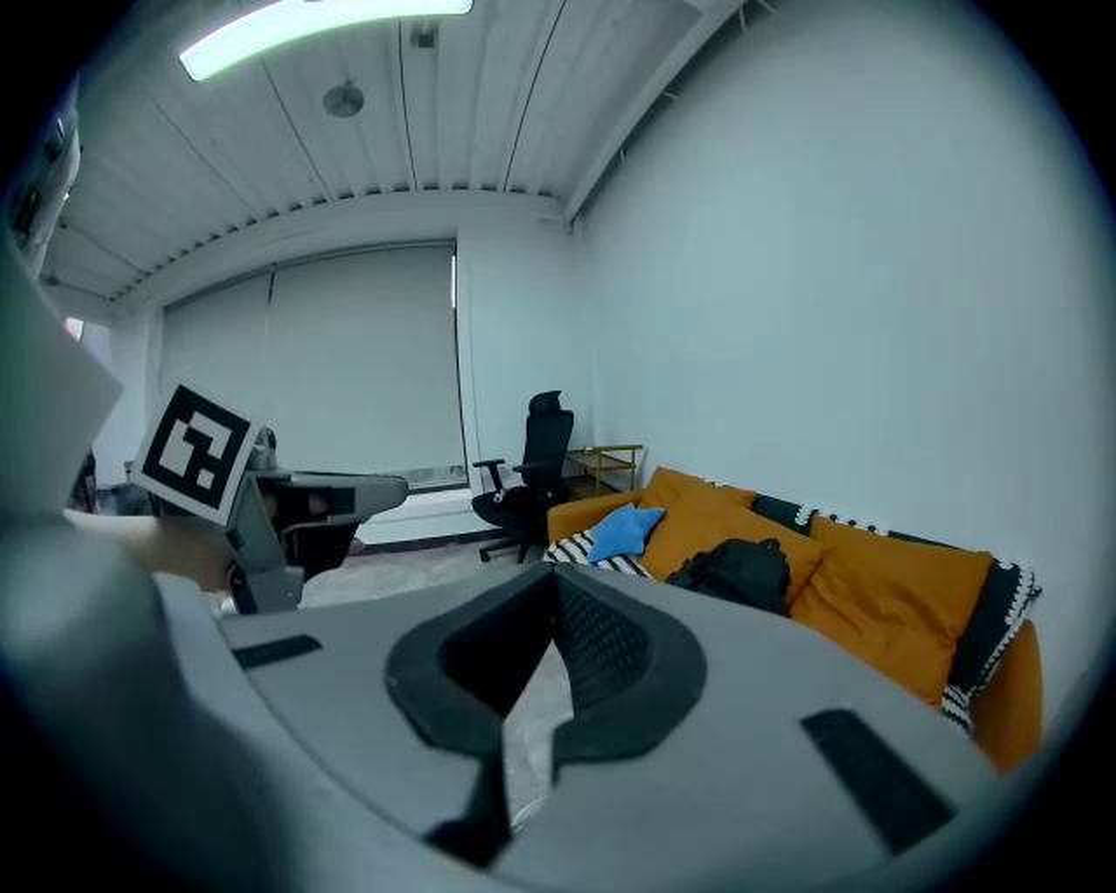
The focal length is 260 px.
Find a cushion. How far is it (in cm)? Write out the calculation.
Pixel: (621, 534)
Edges: (620, 507), (629, 554)
Size in pixels = √((629 - 620)² + (554 - 507)²) = 48 px
Actual size ≈ 20.1 cm
Distance = focal length · actual size / size in pixels = 260 · 20.1 / 48 = 108.9 cm
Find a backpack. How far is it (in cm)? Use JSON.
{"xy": [741, 572], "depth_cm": 51.9}
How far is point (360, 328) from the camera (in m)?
1.72
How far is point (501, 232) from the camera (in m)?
1.80
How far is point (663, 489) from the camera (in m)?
1.15
